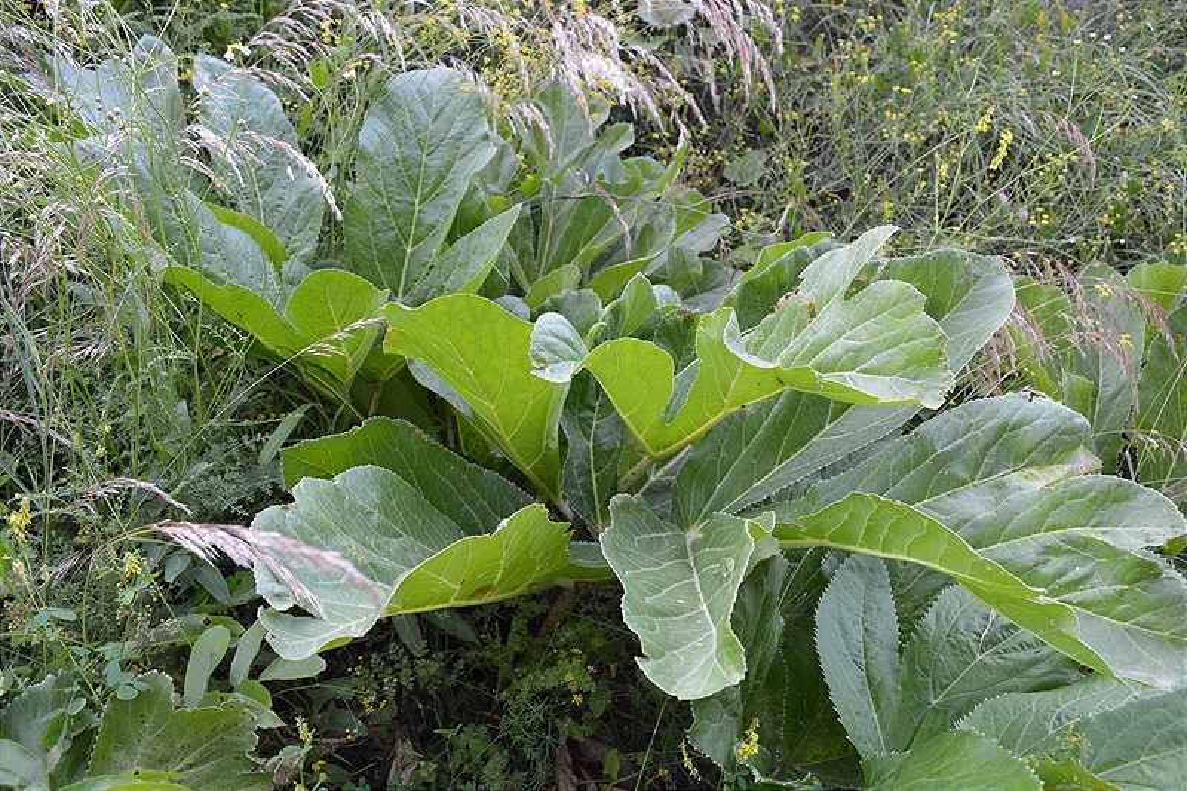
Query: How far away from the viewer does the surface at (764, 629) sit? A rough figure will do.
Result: Roughly 1.3 metres
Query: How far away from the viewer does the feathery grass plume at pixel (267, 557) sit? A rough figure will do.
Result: Roughly 1.1 metres
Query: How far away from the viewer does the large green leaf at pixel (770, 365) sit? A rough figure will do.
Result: Roughly 1.1 metres
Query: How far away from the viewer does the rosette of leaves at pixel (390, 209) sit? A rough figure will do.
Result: Roughly 1.5 metres
